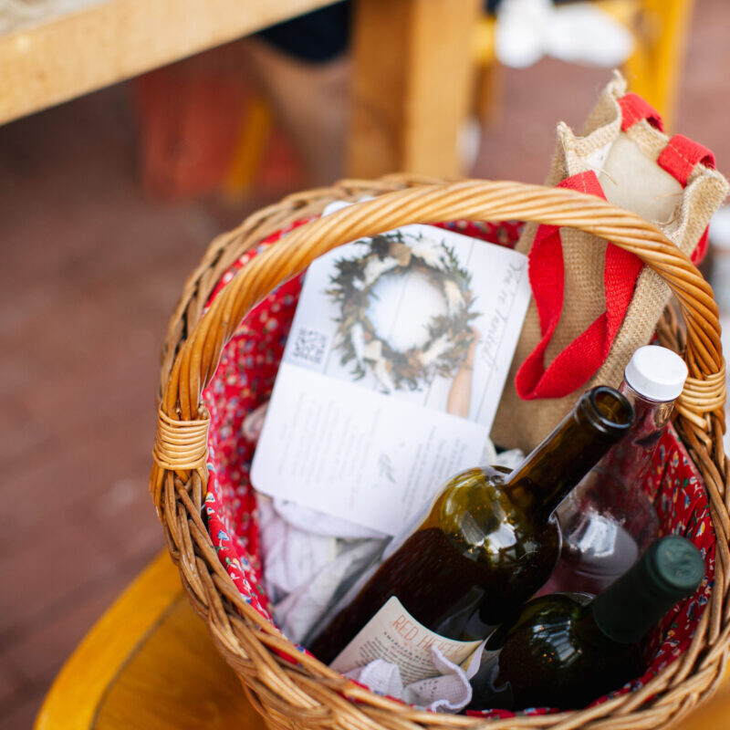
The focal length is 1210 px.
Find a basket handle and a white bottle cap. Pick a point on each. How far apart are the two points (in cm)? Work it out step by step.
Basket handle: at (438, 212), depth ≈ 66.4 cm
White bottle cap: at (656, 373), depth ≈ 66.5 cm
Difference across the image ≈ 14.9 cm
Depth difference = 66.5 − 66.4 = 0.1 cm
Straight-line distance = √(difference across the image² + depth difference²) = √(14.9² + 0.1²) = 14.9 cm
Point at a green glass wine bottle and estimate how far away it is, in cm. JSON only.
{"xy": [473, 553], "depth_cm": 67.4}
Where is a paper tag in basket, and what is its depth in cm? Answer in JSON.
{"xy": [391, 373], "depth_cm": 80.7}
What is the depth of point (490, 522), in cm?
67.1
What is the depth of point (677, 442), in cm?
74.8
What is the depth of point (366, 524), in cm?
80.3
